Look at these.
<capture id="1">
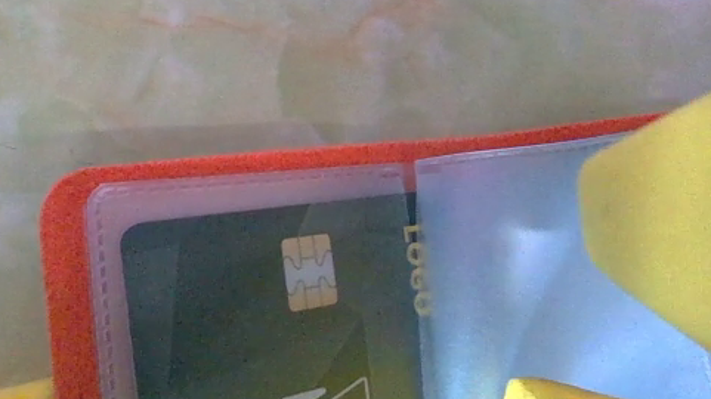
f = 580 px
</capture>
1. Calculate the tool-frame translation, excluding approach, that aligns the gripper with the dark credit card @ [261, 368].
left: 0.5 centimeters and up: 0.7 centimeters
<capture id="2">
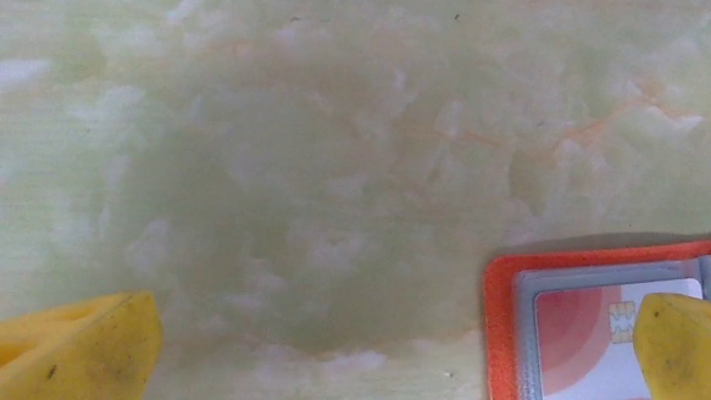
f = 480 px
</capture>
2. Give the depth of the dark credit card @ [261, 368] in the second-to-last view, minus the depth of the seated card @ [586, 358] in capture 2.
-5.1 centimeters
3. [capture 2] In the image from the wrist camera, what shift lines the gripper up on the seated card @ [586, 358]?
right: 5.5 centimeters and down: 5.1 centimeters
